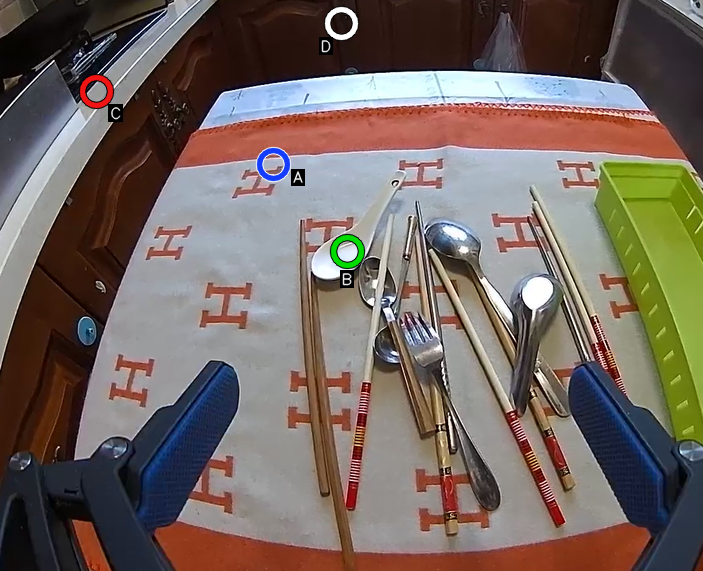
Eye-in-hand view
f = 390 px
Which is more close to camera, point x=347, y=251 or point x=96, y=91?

point x=347, y=251

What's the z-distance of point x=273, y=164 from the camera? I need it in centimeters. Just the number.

41.9

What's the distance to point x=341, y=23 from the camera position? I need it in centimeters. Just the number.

83.9

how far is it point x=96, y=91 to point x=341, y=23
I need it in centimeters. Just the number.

65.0

